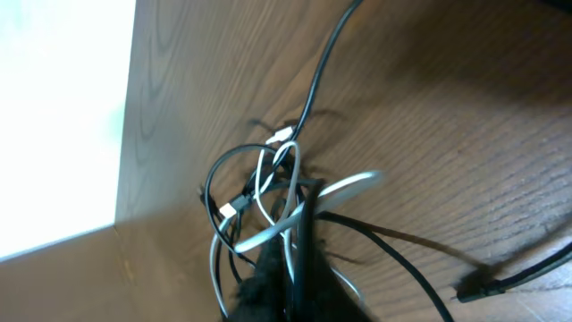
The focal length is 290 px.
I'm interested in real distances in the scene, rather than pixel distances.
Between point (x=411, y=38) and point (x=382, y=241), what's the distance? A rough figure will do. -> Approximately 0.13 meters.
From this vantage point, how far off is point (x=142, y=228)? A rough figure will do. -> Depth: 0.69 meters.
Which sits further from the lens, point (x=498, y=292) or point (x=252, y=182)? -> The farther one is point (x=252, y=182).
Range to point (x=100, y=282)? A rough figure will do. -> The depth is 0.87 meters.
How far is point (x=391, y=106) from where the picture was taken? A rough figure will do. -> I'd estimate 0.18 meters.
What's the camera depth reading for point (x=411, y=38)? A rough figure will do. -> I'd say 0.16 meters.
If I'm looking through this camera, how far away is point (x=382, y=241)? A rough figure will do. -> That's 0.20 meters.
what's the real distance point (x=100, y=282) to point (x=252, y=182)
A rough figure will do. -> Roughly 0.86 meters.
